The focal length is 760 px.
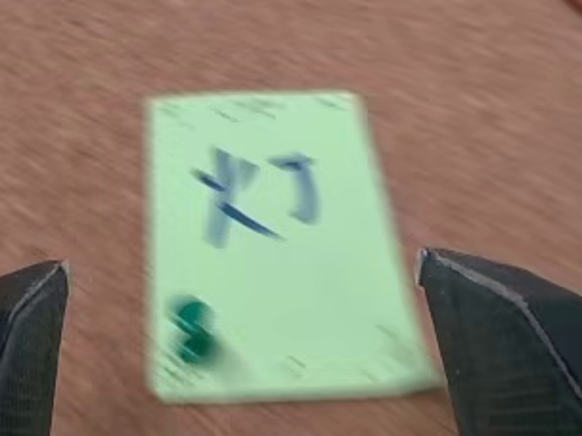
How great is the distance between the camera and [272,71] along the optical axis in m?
0.185

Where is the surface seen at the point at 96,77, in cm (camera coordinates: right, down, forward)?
(-4.7, -3.4, 17.6)

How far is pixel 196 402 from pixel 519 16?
0.457 ft

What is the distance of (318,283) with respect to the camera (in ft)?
0.494

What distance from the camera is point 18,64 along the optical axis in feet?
0.574

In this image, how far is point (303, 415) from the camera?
134 mm

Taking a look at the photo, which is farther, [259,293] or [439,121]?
[439,121]

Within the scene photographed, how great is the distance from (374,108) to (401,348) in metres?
0.063

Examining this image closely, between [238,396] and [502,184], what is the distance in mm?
78

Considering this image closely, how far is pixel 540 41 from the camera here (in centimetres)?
20.5

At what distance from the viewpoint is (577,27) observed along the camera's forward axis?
21.0 centimetres

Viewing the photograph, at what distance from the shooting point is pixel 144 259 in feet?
0.485

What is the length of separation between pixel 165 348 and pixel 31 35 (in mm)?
93

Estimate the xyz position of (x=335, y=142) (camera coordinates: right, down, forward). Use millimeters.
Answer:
(10, -17, 173)

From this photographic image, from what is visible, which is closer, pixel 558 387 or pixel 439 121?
pixel 558 387

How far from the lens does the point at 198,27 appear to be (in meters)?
0.191

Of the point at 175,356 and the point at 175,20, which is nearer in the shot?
the point at 175,356

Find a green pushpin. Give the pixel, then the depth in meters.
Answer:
[194, 331], 0.135 meters
